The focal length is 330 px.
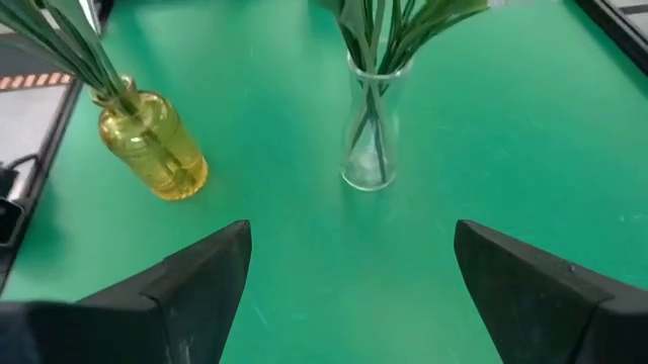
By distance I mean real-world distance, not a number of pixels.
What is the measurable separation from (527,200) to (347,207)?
0.177 metres

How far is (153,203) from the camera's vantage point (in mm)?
357

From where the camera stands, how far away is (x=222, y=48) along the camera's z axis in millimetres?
494

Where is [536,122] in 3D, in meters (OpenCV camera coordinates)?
(0.245, -0.065, 0.373)

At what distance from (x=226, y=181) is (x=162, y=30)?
330 millimetres

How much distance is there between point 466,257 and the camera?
0.107 meters

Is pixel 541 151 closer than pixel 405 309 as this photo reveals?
No

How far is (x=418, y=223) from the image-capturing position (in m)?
0.316

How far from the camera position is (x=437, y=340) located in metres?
0.264

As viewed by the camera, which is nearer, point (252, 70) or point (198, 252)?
point (198, 252)

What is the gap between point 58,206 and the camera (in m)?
0.365

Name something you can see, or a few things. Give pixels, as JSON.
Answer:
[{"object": "clear vase", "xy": [370, 142]}]

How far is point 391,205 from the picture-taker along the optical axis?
1.078 ft

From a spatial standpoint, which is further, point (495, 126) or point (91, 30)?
point (495, 126)

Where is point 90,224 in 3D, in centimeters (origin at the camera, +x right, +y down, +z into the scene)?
(-24.9, 4.9, 34.9)

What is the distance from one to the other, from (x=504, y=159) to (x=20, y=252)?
51.5 centimetres

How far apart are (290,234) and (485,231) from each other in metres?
0.242

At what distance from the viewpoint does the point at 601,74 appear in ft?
1.345
